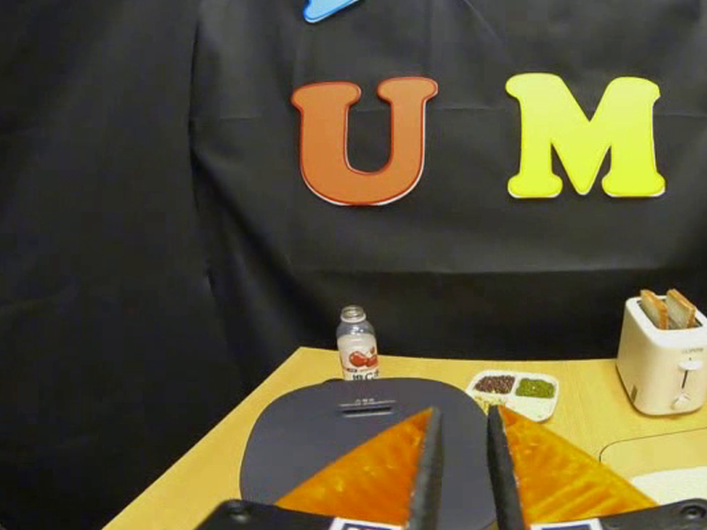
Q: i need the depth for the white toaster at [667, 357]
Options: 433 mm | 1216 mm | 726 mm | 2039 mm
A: 433 mm
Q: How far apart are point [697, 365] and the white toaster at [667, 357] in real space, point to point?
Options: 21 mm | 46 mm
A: 46 mm
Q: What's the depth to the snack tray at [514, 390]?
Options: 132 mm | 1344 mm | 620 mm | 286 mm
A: 620 mm
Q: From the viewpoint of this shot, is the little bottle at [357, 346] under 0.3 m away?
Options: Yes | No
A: No
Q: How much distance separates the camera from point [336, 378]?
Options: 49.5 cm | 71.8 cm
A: 71.8 cm
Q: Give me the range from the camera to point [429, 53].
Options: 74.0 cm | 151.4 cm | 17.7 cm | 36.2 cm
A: 74.0 cm
